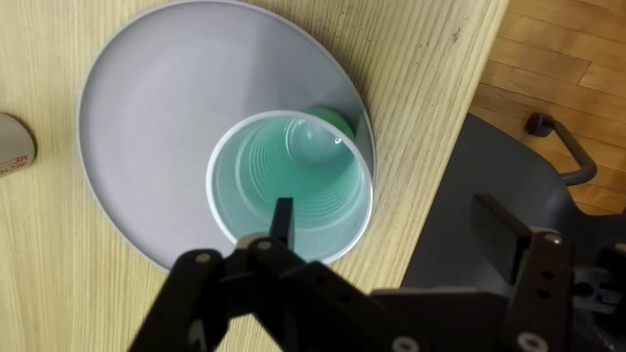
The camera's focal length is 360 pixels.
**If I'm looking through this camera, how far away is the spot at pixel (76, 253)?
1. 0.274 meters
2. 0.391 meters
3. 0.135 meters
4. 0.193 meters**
2

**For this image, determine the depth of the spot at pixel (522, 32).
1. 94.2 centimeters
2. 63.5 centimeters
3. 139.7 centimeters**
1

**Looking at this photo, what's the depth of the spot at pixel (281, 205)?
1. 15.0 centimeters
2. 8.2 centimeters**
1

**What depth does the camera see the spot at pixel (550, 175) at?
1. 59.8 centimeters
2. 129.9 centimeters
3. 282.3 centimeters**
1

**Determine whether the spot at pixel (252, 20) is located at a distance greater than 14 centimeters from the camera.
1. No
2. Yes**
2

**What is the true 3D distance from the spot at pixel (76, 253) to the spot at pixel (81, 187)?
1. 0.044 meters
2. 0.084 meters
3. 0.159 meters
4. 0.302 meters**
2

